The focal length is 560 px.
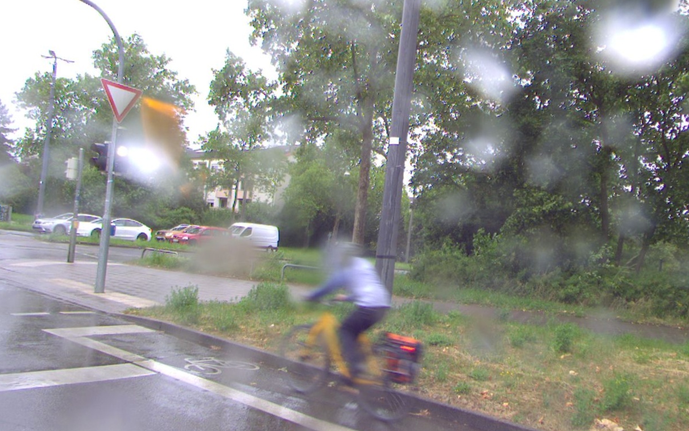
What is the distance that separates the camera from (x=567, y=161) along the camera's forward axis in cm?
1622

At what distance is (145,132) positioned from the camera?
43276mm

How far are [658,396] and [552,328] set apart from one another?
138 inches

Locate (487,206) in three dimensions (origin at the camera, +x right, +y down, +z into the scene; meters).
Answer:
(7.49, -0.45, 28.75)

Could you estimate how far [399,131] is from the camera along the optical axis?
10.2 meters

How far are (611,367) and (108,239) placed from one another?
26.2 metres

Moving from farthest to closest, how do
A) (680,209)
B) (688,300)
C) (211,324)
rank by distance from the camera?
1. (680,209)
2. (688,300)
3. (211,324)

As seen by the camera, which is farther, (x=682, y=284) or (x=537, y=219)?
(x=537, y=219)

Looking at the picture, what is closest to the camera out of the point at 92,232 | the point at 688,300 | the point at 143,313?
the point at 143,313

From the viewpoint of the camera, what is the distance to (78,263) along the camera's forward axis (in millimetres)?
17852

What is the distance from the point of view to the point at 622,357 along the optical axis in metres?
7.33

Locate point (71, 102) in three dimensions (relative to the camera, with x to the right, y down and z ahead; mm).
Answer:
(-18587, -7380, 41864)

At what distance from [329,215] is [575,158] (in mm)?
62007

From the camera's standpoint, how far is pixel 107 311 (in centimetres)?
969

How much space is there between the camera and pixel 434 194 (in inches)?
1548

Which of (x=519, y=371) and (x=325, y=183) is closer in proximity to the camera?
(x=519, y=371)

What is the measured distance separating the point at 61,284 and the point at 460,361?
914cm

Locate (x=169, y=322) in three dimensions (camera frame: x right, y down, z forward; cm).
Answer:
(-264, 158, 885)

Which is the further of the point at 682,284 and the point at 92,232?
the point at 92,232

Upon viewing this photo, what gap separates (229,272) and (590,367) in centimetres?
1220

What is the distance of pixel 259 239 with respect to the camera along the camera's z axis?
48390 mm

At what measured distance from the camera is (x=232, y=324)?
843 centimetres

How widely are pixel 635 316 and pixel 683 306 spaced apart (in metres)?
1.19
